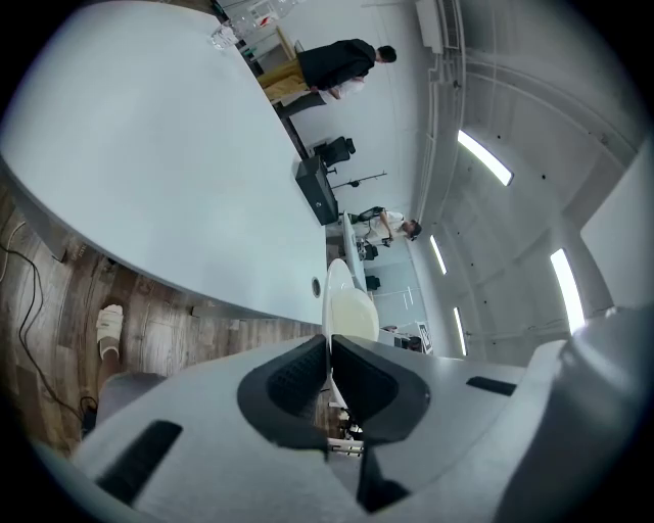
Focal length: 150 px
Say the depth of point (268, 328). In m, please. 1.22
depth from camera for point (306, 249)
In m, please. 0.45
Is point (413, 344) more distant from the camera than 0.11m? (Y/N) Y
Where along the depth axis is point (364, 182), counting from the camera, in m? 3.29
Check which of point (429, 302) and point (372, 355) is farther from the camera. point (429, 302)
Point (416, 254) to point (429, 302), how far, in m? 1.50
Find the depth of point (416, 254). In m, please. 4.39
